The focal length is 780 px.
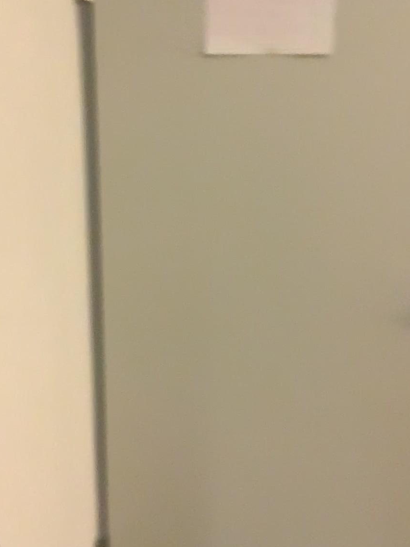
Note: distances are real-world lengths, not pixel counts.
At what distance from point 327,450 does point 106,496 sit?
2.05ft

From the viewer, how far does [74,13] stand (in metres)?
1.85

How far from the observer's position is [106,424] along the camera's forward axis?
7.00 feet

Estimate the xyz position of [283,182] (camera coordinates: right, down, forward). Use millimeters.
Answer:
(192, -221, 1896)

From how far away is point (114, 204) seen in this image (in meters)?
1.96

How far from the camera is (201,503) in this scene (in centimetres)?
216

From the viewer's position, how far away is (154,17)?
1820mm

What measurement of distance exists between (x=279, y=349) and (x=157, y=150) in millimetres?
594

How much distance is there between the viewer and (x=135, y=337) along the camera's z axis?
205 centimetres

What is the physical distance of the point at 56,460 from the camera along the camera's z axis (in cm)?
195

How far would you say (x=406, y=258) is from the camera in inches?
75.5

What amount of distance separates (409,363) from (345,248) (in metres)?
0.34

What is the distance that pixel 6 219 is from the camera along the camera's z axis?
5.09 feet

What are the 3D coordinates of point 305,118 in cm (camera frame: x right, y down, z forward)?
(24, -37, 185)

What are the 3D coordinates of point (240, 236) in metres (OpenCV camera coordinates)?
(0.09, -0.09, 1.94)

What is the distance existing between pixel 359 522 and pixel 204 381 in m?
0.56
